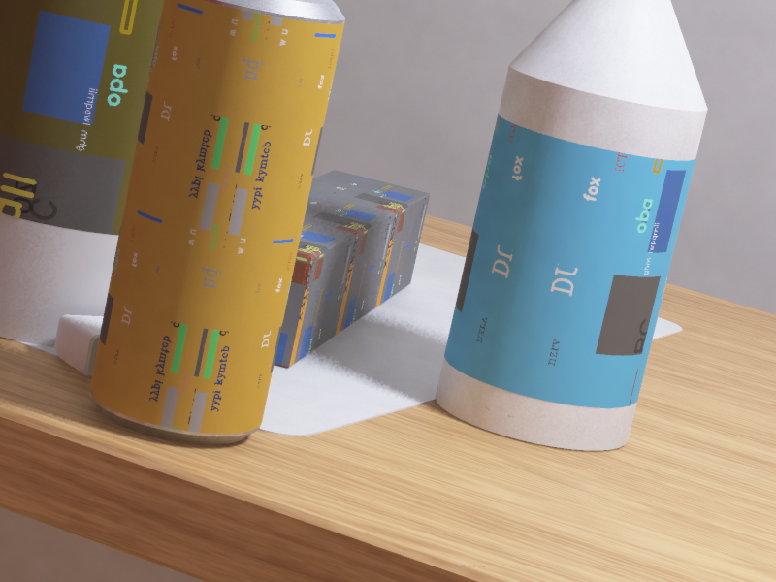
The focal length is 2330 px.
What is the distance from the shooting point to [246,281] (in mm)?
677

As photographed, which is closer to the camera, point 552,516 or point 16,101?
point 552,516

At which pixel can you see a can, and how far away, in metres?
(214, 215), 0.669 metres

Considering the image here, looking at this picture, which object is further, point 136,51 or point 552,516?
point 136,51

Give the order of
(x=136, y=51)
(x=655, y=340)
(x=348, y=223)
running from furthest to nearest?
(x=655, y=340) > (x=348, y=223) > (x=136, y=51)

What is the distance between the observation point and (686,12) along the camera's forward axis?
4.205 ft

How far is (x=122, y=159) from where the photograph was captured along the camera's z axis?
2.472ft

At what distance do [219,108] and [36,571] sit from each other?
0.88 metres

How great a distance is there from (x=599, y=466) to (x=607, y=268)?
65mm

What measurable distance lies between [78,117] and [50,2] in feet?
0.12

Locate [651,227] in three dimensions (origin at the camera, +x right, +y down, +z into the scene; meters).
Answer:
(0.086, -0.021, 0.765)

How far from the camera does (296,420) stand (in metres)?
0.74

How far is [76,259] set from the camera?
757 mm

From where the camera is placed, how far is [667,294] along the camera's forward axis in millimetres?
1091

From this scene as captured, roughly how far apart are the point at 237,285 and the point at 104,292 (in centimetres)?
10.0

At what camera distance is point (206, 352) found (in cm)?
67.9

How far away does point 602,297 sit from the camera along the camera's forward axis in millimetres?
764

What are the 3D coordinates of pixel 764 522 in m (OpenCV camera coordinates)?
(0.120, 0.073, 0.740)
